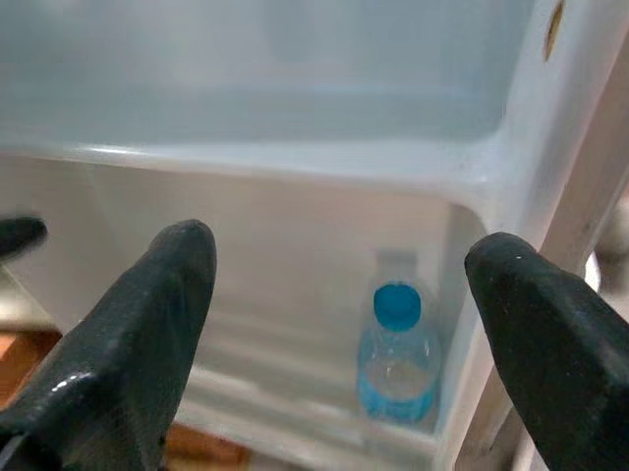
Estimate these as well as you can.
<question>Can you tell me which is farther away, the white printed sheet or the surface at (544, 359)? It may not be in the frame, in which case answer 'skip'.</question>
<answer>skip</answer>
<question>Does the camera see the surface at (264, 389) from a shorter distance than the surface at (559, 70)?</question>
<answer>No</answer>
<question>In this photo, does the surface at (485, 327) lie less than 7.4 centimetres from the point the shot was taken from?</question>
<answer>No</answer>
<question>In this picture, how far from the camera is the bottle? It may not be in the frame, in which case answer 'skip'.</question>
<answer>26.0 centimetres</answer>
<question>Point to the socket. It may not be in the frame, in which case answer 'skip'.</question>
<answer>skip</answer>
